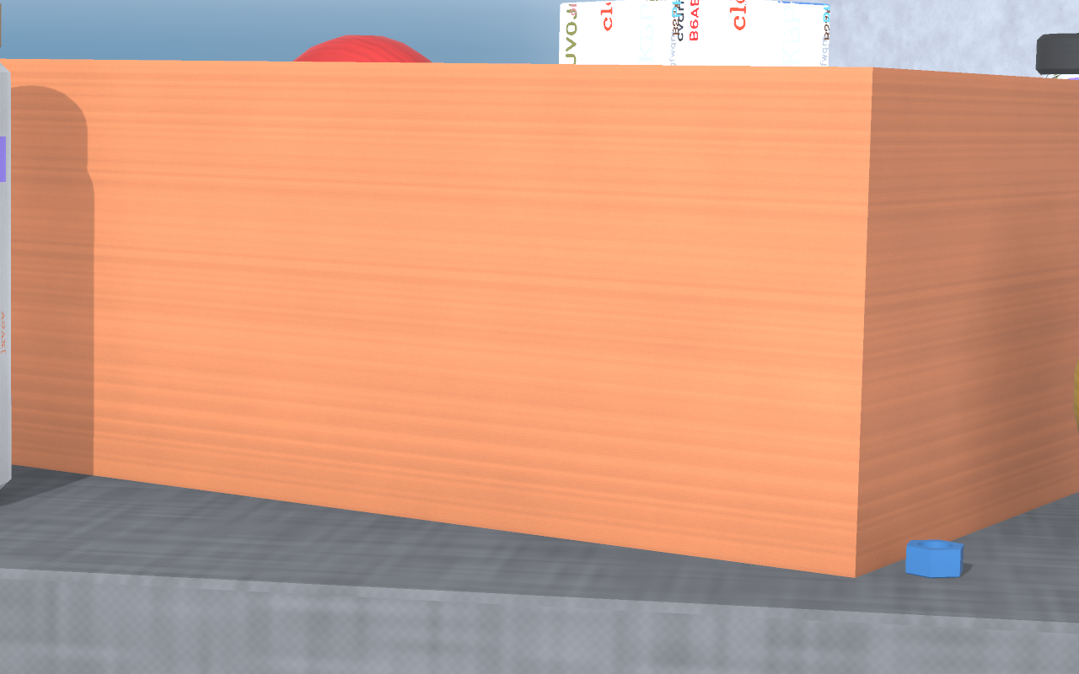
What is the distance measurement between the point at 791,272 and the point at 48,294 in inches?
9.44

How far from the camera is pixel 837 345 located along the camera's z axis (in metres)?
0.549

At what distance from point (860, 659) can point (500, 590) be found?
0.269 feet

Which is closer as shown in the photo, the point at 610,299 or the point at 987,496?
the point at 610,299

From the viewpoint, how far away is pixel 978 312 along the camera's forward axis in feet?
1.991

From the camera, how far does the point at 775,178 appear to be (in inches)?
21.83

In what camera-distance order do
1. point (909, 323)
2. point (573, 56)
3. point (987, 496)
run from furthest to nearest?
1. point (573, 56)
2. point (987, 496)
3. point (909, 323)

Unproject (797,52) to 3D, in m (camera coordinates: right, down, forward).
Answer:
(0.103, -0.113, 0.930)

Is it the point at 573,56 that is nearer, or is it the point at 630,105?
the point at 630,105

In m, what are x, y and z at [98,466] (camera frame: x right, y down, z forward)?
(-0.128, 0.038, 0.676)

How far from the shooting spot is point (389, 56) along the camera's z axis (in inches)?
31.49

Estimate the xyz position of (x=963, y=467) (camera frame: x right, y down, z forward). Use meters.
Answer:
(0.110, 0.034, 0.606)

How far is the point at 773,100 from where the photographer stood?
553 millimetres

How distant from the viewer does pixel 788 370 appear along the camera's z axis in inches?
21.91

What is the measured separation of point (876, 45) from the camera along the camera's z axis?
571.2 cm

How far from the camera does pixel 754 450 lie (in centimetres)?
56.3

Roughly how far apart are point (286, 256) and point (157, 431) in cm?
6.9

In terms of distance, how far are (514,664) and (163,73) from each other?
8.64 inches

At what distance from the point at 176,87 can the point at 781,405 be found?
0.203 m

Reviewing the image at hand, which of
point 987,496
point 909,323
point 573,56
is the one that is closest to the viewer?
point 909,323

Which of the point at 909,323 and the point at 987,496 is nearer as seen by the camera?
the point at 909,323

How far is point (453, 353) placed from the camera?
607 mm

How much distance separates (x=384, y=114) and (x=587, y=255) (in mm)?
72
